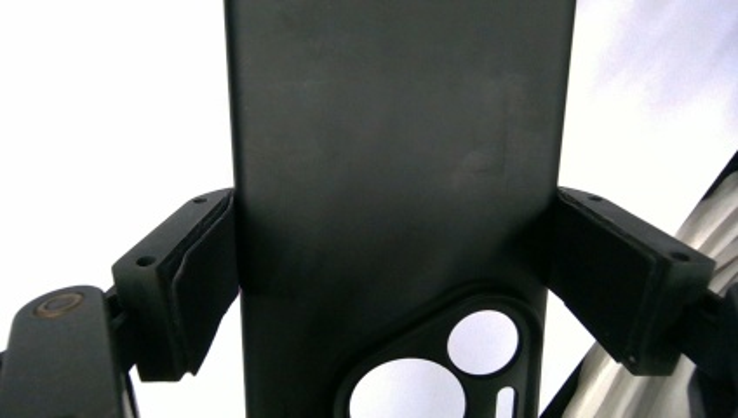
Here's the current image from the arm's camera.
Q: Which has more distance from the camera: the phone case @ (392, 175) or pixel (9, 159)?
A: pixel (9, 159)
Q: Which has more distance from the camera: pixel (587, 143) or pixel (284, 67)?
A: pixel (587, 143)
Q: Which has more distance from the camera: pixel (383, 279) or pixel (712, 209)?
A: pixel (712, 209)
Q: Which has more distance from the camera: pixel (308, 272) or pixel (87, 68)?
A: pixel (87, 68)
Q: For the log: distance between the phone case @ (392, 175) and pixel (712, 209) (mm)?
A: 300
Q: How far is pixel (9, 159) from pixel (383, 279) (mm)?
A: 204
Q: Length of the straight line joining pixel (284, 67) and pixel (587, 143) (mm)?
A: 184
